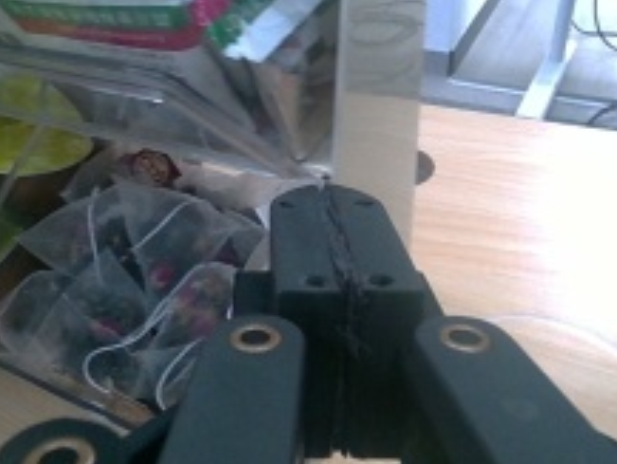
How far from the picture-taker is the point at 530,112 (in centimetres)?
164.5

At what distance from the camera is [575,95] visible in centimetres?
174.6

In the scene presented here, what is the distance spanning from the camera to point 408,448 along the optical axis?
0.259ft

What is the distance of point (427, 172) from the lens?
40.3 centimetres

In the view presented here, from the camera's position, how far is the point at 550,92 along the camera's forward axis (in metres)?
1.703

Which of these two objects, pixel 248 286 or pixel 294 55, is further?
pixel 294 55

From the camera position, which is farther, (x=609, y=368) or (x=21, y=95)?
(x=609, y=368)

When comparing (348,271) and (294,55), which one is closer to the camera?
(348,271)

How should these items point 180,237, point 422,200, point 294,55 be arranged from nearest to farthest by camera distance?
point 294,55 → point 180,237 → point 422,200

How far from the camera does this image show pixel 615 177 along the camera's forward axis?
0.386m

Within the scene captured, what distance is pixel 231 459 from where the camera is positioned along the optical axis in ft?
0.178

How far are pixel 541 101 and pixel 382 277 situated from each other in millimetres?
1744

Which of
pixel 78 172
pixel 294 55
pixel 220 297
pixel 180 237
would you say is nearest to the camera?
pixel 294 55

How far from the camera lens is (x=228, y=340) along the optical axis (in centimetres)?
7.1

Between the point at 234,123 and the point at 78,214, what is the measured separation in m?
0.117

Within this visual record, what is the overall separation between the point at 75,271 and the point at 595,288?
0.818ft

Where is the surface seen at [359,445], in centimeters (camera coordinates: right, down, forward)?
(0.7, 2.9, 8.5)

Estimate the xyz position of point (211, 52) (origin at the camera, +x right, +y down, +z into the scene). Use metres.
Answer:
(-0.024, -0.044, 0.149)

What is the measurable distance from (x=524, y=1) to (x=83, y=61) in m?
2.425

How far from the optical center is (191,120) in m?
0.185

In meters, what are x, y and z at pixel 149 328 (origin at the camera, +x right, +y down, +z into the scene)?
(-0.060, 0.036, 0.229)

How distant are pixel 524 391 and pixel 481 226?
1.002 ft

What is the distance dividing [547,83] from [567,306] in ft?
5.204
